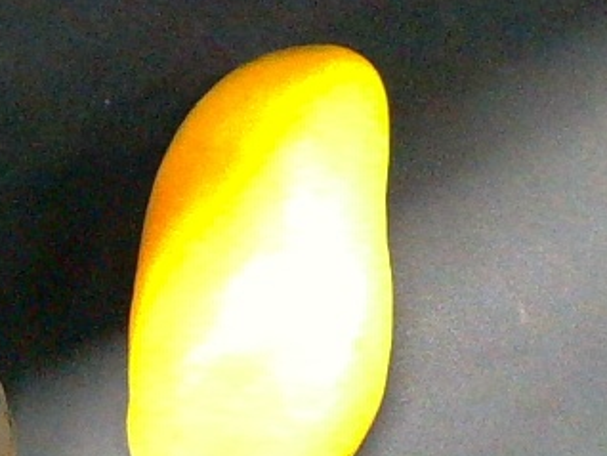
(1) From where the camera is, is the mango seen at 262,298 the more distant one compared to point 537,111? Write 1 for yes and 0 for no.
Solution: 0
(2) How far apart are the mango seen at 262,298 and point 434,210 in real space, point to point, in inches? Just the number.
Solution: 2.9
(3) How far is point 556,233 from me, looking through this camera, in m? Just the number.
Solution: 0.209
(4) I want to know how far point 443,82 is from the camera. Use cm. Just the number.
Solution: 22.1
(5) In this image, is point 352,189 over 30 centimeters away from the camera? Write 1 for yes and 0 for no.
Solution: 0
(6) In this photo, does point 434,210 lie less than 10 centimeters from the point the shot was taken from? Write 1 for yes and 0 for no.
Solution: 0
